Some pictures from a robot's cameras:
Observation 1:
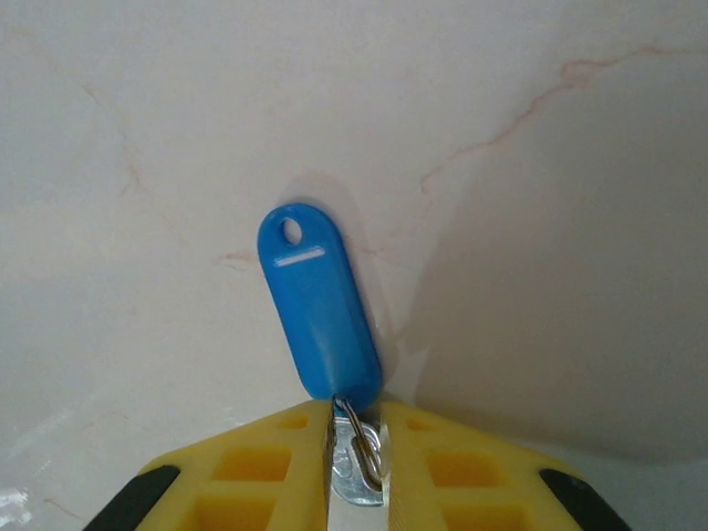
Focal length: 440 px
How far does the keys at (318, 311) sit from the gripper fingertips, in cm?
roughly 2.5 centimetres

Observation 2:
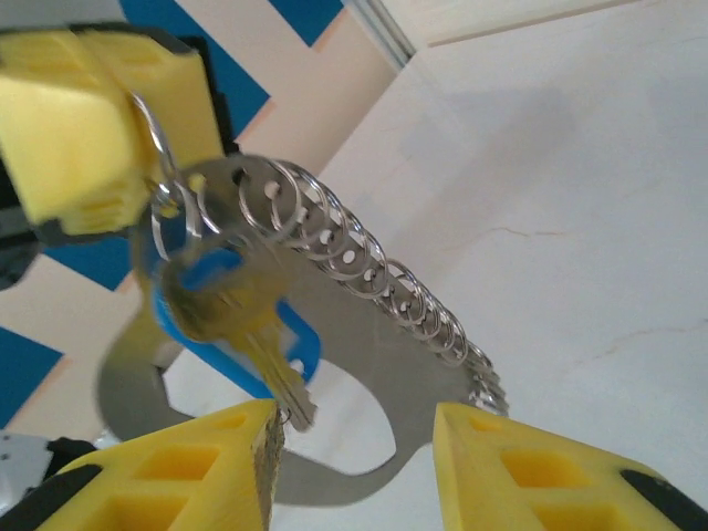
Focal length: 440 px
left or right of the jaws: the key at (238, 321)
left

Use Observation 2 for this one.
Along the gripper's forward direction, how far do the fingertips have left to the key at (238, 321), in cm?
roughly 2.3 centimetres

